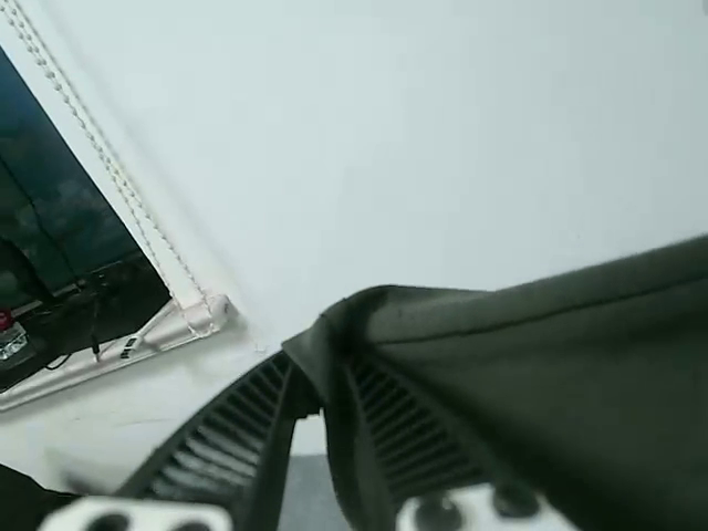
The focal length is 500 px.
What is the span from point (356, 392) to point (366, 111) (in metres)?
0.41

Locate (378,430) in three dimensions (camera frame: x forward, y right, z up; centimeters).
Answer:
(9.6, 0.5, -3.2)

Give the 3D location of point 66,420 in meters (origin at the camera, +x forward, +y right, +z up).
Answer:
(0.771, -0.439, -0.237)

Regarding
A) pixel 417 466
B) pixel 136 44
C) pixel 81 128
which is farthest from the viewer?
pixel 81 128

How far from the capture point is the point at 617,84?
437 mm

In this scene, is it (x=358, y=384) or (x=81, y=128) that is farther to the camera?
(x=81, y=128)

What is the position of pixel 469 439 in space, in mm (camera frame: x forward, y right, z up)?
(91, 21, -32)

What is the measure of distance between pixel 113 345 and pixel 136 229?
0.611ft

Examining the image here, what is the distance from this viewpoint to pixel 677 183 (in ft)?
1.51

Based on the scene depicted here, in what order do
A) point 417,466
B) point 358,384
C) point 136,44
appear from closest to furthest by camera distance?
point 417,466, point 358,384, point 136,44

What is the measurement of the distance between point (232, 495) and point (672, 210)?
0.51 m

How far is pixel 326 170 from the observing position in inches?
20.33

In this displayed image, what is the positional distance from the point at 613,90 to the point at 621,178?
8.1 cm

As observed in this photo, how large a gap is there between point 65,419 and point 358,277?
0.54 meters

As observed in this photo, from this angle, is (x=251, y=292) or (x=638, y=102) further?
(x=251, y=292)

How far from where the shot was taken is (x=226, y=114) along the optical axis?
507 mm

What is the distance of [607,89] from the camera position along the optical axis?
44.0cm

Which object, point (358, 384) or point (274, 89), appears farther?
point (274, 89)

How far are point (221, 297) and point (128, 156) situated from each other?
7.46 inches

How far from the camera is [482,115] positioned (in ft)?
1.52

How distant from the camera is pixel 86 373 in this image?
696mm

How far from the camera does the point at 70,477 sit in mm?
836

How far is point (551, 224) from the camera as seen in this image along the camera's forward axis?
0.50m
